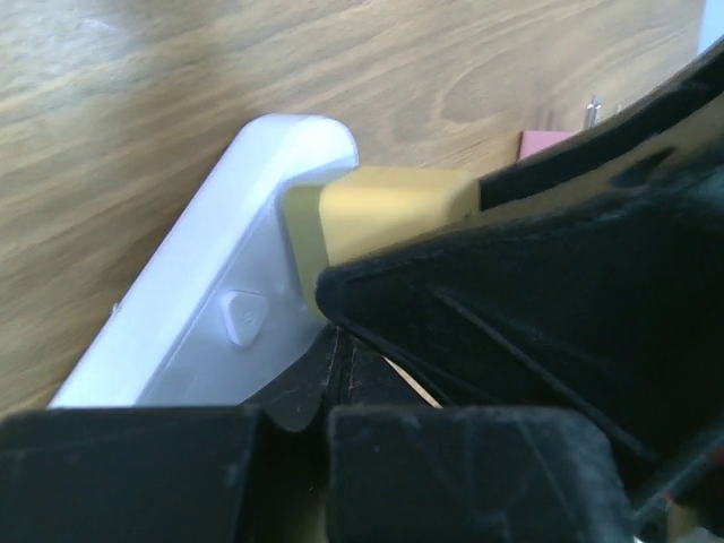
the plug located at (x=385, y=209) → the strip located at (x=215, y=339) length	5.5 cm
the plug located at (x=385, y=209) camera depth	10.0 cm
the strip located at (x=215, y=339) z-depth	11.3 cm
